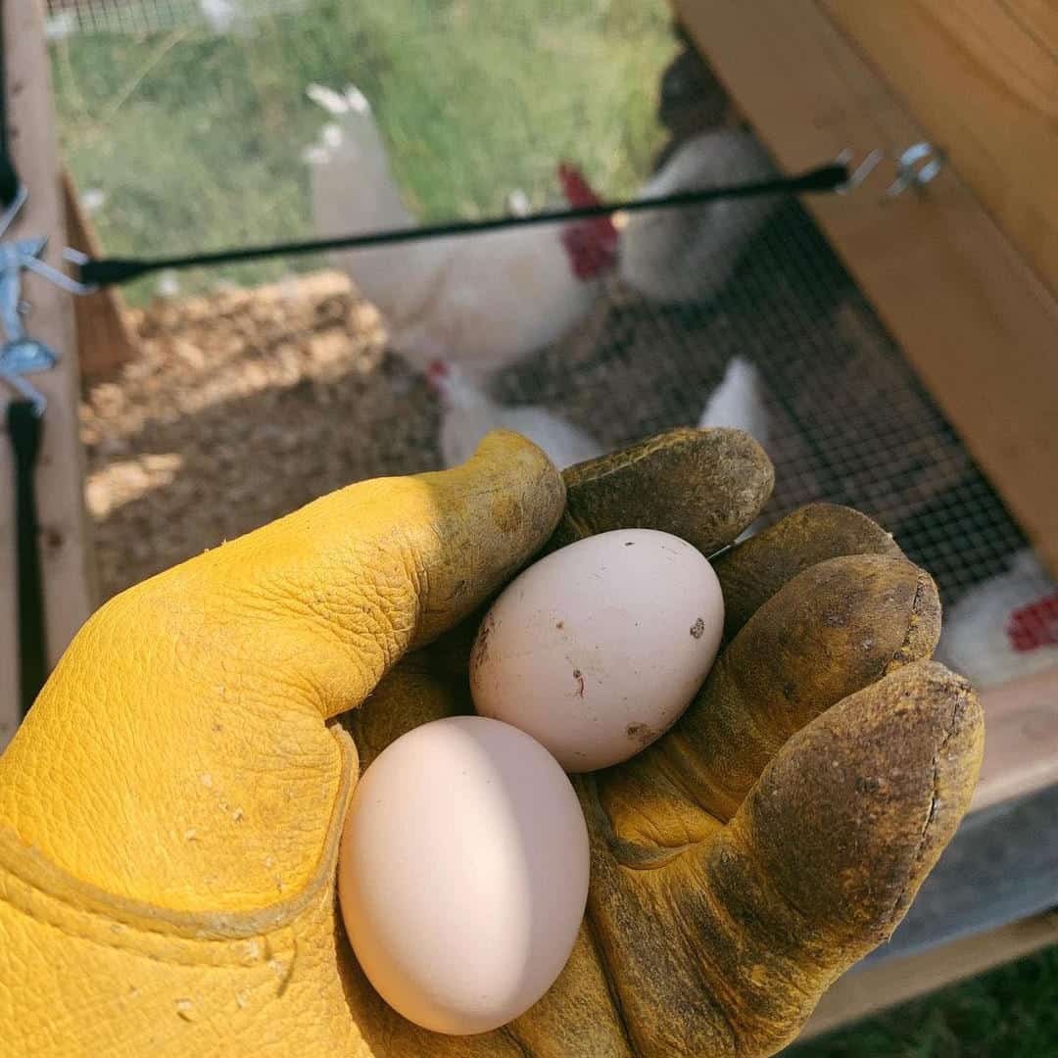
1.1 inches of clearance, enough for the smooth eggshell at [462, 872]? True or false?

False.

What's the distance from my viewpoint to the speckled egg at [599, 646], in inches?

11.4 inches.

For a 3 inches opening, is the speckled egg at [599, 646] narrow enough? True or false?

True.

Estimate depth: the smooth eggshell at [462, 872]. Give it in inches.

10.6 inches.

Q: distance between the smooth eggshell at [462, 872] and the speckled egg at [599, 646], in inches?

1.9 inches.

